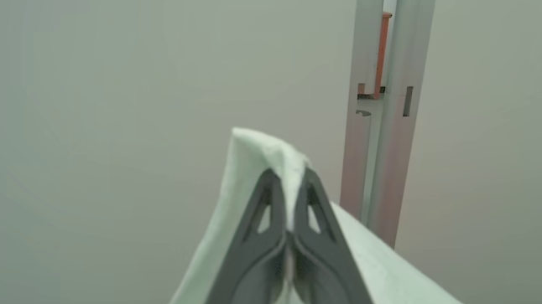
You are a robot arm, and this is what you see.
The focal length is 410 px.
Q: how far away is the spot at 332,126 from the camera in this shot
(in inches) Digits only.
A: 18.1
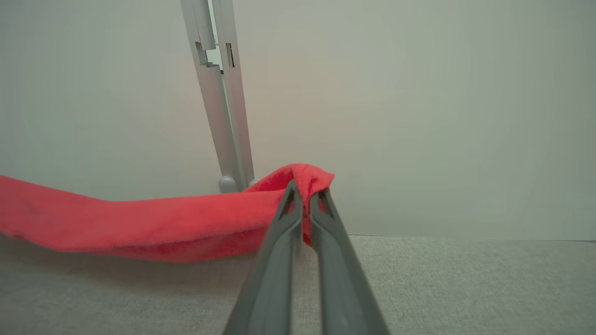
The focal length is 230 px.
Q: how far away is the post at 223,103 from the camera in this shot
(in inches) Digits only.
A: 16.6
